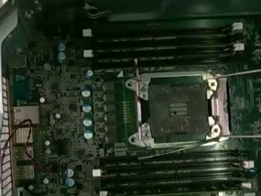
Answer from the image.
Camera-to-spot at pixel (101, 80) range, in centimeters?
Answer: 36.4 cm.
What's the depth to the black-framed socket seen at (180, 106), in centimeters?
Answer: 37.3 cm.
What depth does the camera see the spot at pixel (187, 75) at, in centimeters?
Answer: 37.7 cm.
Let me know the depth of the spot at pixel (217, 72). Report lengths in centimeters.
Answer: 38.1 cm.
